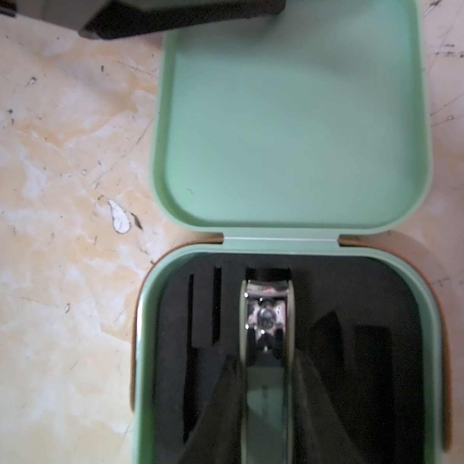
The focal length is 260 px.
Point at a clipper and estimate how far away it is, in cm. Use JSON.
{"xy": [266, 318], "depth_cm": 9.1}
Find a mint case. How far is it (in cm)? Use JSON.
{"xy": [288, 132], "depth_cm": 11.2}
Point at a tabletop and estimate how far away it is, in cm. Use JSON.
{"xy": [11, 161], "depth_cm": 13.4}
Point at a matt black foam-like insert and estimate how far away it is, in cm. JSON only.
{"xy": [365, 289], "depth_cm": 9.9}
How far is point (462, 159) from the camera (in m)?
0.108
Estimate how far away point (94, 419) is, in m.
0.119
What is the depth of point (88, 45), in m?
0.133
